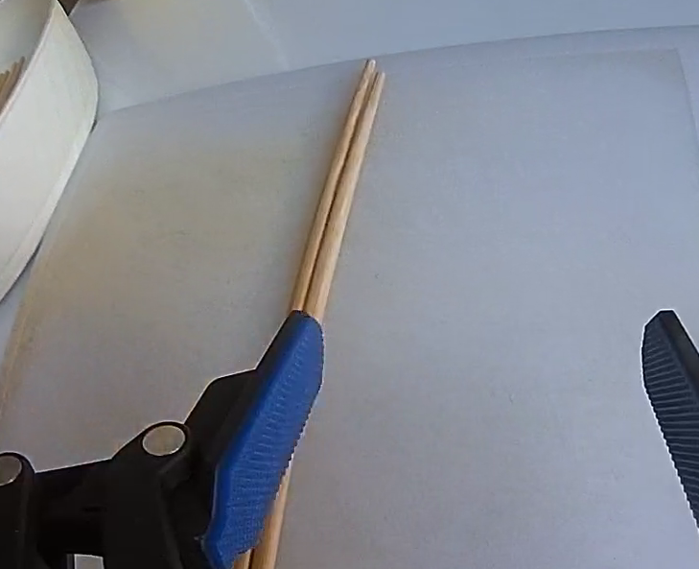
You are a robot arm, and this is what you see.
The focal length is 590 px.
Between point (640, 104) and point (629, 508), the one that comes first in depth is point (629, 508).
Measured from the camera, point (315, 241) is 22.3 cm away.
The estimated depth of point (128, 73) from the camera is 37.3 cm.
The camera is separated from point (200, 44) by 35.1 cm.
